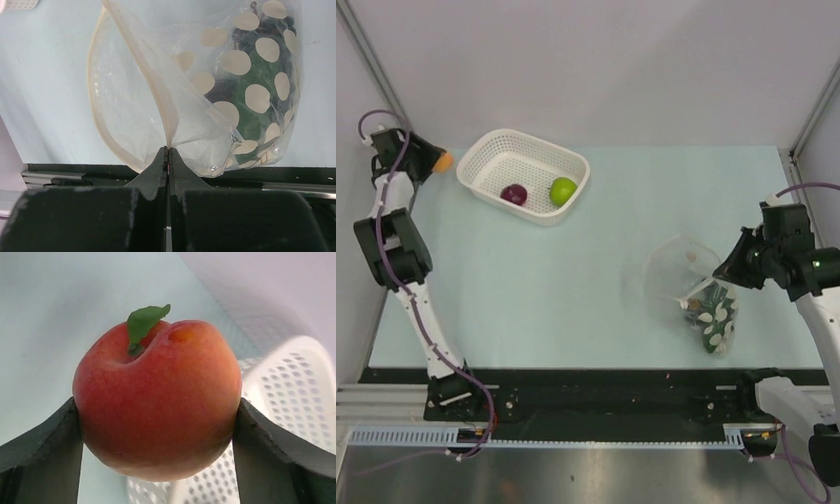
Please determine how far apart the surface at (132, 436) and the fruit seen at (159, 401) are. Give it in centimetres. Just the number.
1.5

Please determine how far apart the surface at (103, 370) and the surface at (247, 255) are. Give it in centimetres. Just the number.
19.4

Please determine how far apart the surface at (318, 287) and the surface at (60, 254) are. Give it in centimetres. Just the number.
20.7

Please determine how far apart the surface at (268, 294) and the surface at (268, 404) are. Give it in centimetres. Just the number.
14.2

What's the camera's distance to the fruit seen at (159, 401) in centimetres? Just the number.
10.6

From where this photo was taken, how far away is the surface at (103, 370) in centimetres? Just the number.
11.5

